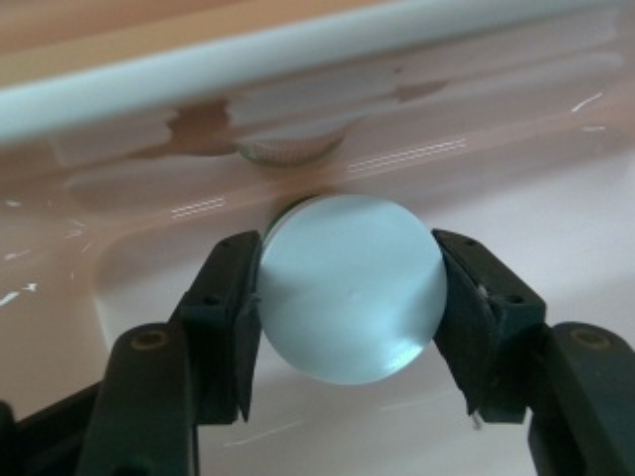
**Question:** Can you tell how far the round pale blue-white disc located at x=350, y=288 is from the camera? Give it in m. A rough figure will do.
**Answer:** Roughly 0.09 metres.

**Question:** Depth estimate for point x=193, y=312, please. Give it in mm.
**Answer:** Its depth is about 72 millimetres.

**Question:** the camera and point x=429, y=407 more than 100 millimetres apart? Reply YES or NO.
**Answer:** YES

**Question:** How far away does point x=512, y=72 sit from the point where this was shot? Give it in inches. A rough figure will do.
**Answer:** Estimated at 6 inches.

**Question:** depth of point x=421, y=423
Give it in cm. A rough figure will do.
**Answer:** It's roughly 16 centimetres from the lens.

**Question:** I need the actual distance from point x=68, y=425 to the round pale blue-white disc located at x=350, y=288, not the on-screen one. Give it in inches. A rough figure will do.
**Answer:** ~2 inches

